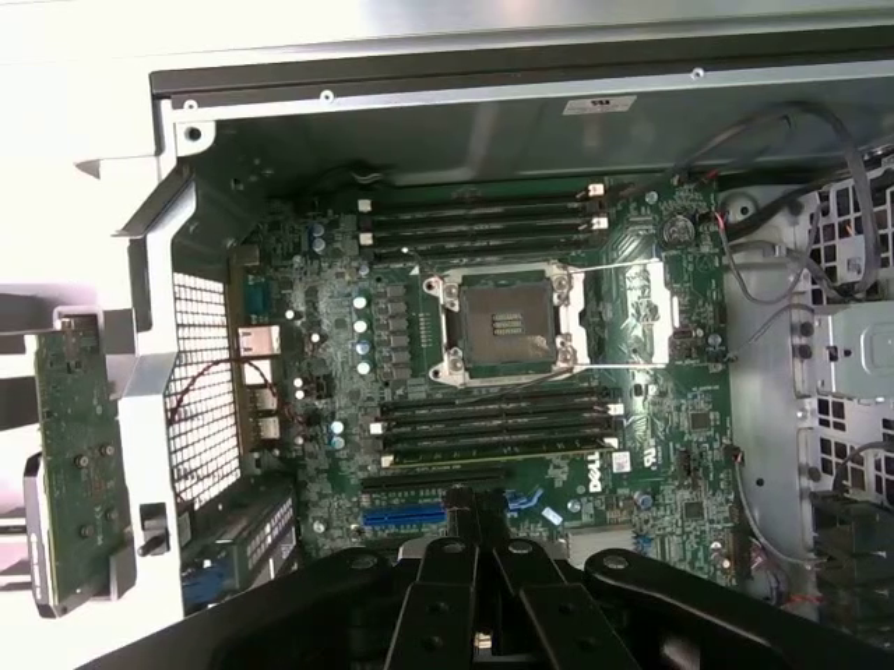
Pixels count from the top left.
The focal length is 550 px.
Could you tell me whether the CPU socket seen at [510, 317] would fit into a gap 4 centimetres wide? No.
